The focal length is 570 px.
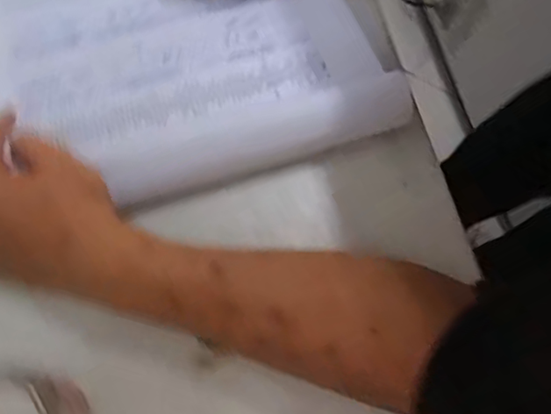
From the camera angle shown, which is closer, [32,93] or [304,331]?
[304,331]

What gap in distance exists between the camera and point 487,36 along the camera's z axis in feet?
4.252

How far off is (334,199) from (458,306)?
0.419ft

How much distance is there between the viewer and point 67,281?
333 millimetres

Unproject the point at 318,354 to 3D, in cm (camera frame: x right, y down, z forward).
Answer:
(2.3, 8.1, 33.1)

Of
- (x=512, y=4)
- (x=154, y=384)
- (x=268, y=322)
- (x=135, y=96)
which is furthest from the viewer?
(x=512, y=4)

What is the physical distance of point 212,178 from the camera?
412 millimetres

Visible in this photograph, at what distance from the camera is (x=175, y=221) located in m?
0.407

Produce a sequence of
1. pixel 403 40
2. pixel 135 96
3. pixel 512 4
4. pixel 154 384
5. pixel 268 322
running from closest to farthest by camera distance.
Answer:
pixel 268 322, pixel 154 384, pixel 135 96, pixel 512 4, pixel 403 40

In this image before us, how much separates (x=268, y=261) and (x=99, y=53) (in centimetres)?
21.4

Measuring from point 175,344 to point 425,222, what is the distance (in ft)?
0.661

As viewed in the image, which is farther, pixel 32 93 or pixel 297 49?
pixel 297 49

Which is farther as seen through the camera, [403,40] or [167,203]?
[403,40]

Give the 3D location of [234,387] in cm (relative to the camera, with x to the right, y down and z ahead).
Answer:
(-2.7, 11.5, 38.1)

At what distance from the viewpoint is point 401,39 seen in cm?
141.6

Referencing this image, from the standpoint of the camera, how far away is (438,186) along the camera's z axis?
1.435 feet

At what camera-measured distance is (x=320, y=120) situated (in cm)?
42.4

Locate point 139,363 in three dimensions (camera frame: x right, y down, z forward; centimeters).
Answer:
(-8.7, 9.9, 37.3)

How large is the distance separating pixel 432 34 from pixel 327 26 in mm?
1038

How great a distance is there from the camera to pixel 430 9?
1.371 metres

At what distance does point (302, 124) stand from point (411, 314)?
0.518 ft

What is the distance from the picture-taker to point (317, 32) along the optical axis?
0.450 meters

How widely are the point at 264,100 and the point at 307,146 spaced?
0.153ft
